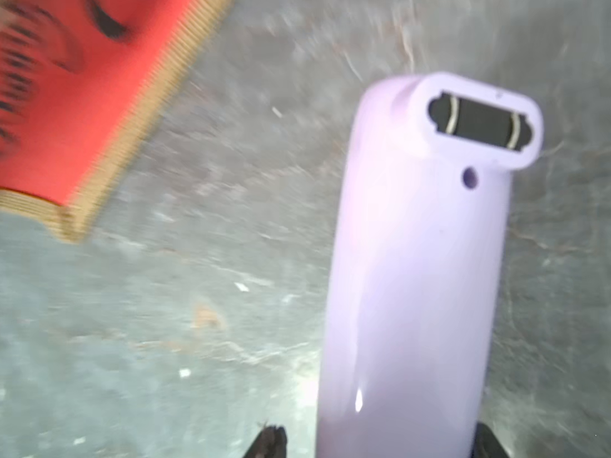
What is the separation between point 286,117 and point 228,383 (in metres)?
0.11

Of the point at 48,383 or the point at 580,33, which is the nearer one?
the point at 580,33

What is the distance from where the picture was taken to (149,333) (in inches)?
7.99

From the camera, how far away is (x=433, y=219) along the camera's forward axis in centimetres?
6.4

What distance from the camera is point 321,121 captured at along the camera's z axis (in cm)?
14.9

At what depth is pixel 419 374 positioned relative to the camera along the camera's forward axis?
0.07m

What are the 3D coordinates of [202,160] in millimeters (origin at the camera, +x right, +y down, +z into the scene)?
(-45, -29, 183)

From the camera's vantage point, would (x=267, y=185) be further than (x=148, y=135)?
No

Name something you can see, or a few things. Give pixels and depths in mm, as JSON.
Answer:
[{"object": "lilac flashlight", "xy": [414, 277], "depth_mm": 65}]

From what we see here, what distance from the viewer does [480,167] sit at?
0.206 feet

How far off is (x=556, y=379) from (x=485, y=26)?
0.11 metres

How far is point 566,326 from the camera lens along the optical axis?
0.340 ft

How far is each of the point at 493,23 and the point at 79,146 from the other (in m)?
0.19

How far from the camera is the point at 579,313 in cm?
10.2

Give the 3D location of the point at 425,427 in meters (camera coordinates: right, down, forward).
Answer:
(0.023, 0.035, 0.066)

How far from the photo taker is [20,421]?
10.40 inches

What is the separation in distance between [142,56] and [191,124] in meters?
0.03

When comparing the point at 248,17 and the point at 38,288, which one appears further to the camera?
the point at 38,288
